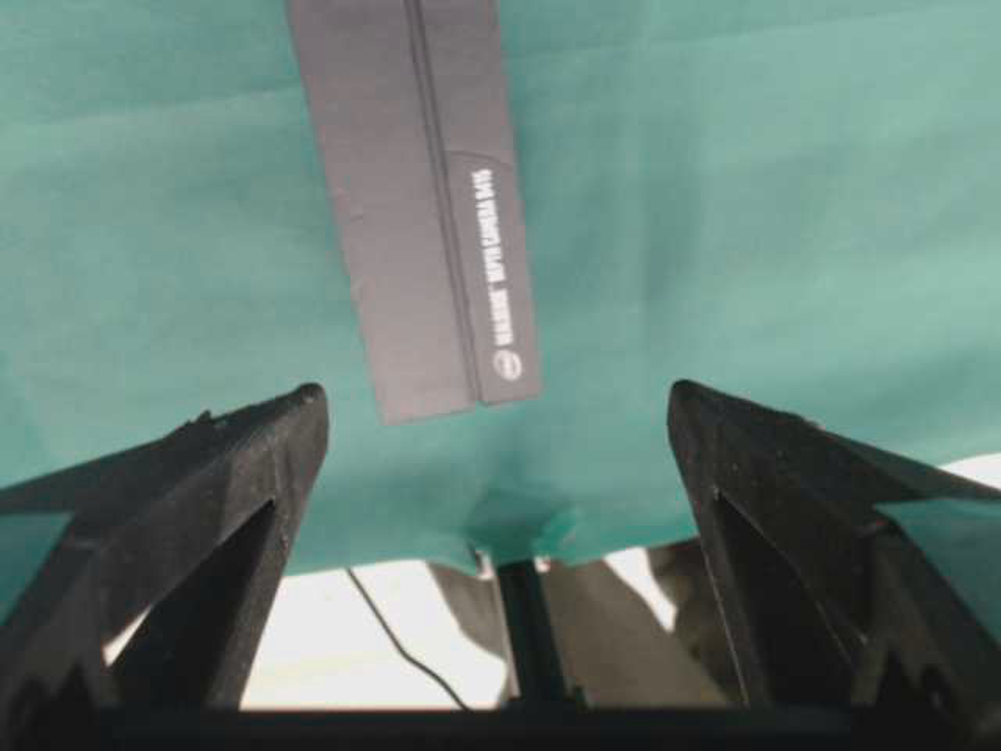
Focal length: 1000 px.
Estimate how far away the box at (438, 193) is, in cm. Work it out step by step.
Real size ≈ 5.3 cm
Edges: (334, 214), (517, 178)
Size in the image = √((517 - 334)² + (214 - 178)²) = 187 px
Depth = focal length × real size / size in the image = 1000 × 5.3 / 187 = 28.3 cm
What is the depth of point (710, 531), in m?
0.151
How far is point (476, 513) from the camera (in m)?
0.462
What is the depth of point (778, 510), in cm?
12.4
